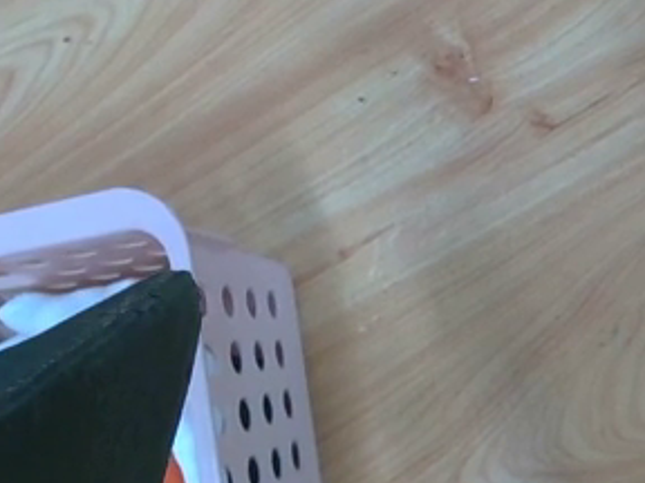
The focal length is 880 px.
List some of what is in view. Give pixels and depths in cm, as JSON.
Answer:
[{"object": "pink perforated plastic basket", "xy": [258, 412], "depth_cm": 24.2}]

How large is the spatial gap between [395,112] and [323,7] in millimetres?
46

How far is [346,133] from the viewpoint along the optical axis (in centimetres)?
28.9

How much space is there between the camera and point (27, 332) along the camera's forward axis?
27.0 centimetres

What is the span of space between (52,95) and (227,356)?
15.2 centimetres

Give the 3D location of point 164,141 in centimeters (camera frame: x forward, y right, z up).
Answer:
(31.4, -5.4, 3.5)

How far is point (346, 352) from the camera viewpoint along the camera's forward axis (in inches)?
11.14

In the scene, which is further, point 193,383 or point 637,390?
point 637,390

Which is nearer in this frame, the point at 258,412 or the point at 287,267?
the point at 258,412

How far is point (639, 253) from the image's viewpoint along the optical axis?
251 millimetres

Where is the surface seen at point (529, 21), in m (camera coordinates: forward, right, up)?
(0.269, 0.066, 0.070)

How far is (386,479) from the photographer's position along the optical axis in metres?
0.28

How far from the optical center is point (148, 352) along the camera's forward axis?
134 mm

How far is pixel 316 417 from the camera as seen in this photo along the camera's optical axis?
0.934 ft

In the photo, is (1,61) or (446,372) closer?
(446,372)

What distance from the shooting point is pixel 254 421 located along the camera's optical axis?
9.34 inches

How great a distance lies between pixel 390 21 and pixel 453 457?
0.463 feet

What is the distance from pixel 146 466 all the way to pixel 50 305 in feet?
0.47
